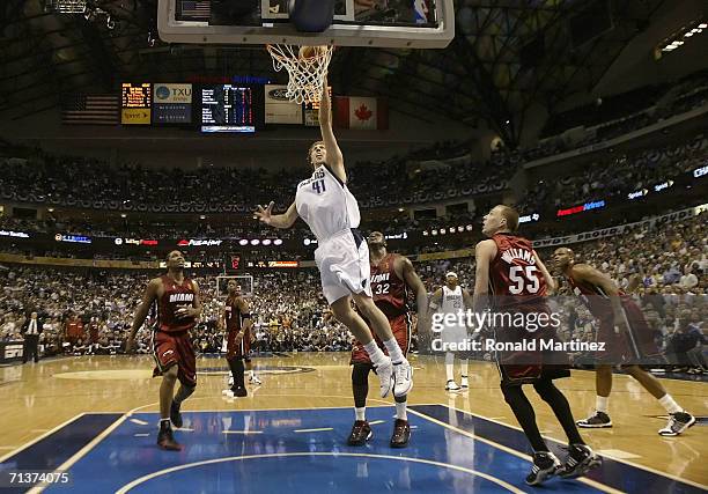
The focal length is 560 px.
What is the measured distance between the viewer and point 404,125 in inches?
1646

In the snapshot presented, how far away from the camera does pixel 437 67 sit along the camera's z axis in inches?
1259

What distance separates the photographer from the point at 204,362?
66.2 ft

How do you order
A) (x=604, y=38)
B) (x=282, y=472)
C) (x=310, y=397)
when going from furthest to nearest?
(x=604, y=38) → (x=310, y=397) → (x=282, y=472)

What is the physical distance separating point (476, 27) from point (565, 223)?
12.7m

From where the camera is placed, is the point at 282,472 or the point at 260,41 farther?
the point at 260,41

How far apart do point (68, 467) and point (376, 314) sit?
2.75m

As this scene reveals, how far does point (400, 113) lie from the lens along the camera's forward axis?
41719 millimetres

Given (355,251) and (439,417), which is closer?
(355,251)

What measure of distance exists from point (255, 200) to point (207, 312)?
12.3 m

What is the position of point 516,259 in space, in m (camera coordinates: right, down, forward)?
(1.27, 0.10, 4.37)

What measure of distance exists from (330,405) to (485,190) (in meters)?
30.1

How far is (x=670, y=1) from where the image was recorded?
92.8 feet

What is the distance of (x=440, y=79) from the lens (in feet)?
114

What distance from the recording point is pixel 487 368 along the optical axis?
1686cm

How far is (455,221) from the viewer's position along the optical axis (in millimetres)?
36188

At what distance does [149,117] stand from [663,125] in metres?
24.5

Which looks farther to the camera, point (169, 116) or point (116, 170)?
point (116, 170)

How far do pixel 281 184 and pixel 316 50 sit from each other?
35.2 metres

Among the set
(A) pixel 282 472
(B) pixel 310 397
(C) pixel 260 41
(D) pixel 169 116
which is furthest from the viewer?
(D) pixel 169 116

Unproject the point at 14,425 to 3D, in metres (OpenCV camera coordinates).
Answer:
(-4.13, 2.17, 6.79)

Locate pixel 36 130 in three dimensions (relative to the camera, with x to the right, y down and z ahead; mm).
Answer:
(-21877, -8049, 38406)

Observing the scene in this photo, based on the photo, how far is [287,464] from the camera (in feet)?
15.1
